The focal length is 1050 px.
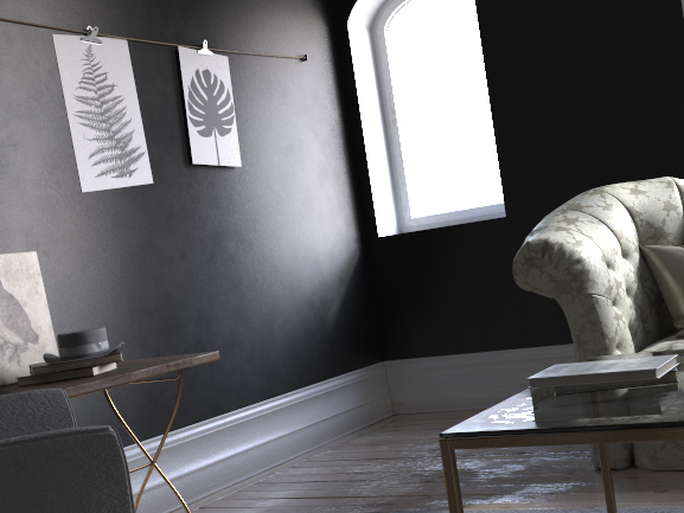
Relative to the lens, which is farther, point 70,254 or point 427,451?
point 427,451

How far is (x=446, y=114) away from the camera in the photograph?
21.3 feet

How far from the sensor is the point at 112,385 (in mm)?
3205

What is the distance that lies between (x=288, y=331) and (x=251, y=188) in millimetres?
777

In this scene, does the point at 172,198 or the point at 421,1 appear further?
the point at 421,1

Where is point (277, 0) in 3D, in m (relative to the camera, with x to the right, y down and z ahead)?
(-0.36, -1.43, 5.91)

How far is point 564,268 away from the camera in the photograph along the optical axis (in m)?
4.12

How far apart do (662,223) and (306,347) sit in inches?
79.5

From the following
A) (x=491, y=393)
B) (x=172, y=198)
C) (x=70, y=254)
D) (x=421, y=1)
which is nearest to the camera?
(x=70, y=254)

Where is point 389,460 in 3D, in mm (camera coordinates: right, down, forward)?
(225, 967, 4961)

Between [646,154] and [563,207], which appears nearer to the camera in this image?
[563,207]

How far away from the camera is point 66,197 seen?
428cm

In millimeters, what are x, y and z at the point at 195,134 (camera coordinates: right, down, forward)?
(-705, -585, 5059)

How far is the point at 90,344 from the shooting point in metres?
3.38

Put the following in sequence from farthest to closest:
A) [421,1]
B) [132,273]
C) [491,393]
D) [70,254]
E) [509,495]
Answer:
[421,1], [491,393], [132,273], [70,254], [509,495]

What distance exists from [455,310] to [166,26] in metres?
2.36

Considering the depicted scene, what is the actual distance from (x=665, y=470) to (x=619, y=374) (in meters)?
1.78

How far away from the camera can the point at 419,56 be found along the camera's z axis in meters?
6.55

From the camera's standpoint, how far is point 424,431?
5.61 m

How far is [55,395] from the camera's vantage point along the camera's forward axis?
1.96 meters

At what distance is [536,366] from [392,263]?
3.51 ft

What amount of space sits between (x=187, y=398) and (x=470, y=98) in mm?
2720

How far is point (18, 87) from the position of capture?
13.6 feet
